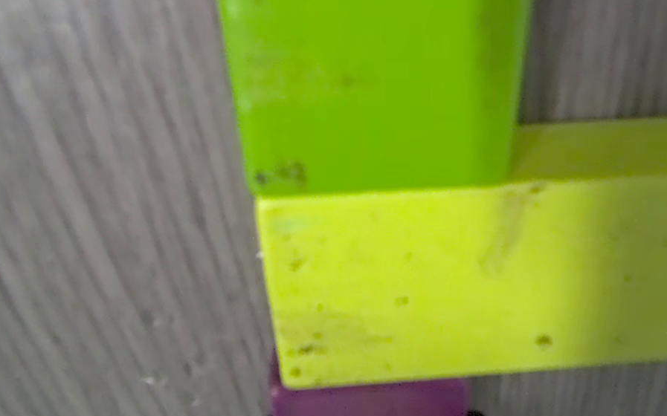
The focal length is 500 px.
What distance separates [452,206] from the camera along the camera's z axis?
0.05m

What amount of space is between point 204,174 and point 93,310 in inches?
1.17

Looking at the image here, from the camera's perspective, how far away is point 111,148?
6.8cm

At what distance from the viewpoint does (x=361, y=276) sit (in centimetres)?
5.9

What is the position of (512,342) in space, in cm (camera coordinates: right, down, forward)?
(2.3, 1.6, 6.4)

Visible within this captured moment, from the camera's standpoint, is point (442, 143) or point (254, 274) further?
point (254, 274)

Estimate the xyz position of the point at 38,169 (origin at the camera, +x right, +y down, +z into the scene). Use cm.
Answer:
(-3.8, -0.5, 7.0)

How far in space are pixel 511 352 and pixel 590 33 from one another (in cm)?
3.9

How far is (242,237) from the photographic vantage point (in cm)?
7.4

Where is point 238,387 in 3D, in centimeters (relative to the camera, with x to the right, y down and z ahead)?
(-1.5, 2.8, 9.1)

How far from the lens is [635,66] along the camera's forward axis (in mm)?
58

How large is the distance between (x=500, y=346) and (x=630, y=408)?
0.05 metres

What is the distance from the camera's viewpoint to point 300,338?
0.213 ft

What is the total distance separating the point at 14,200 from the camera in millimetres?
73

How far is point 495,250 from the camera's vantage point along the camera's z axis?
57mm

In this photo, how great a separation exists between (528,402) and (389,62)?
70mm

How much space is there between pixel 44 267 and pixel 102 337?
0.046 feet

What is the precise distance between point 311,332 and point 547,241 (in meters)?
0.03

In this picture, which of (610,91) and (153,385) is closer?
(610,91)

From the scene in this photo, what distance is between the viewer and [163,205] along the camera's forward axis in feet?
0.24

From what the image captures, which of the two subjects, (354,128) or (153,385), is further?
(153,385)
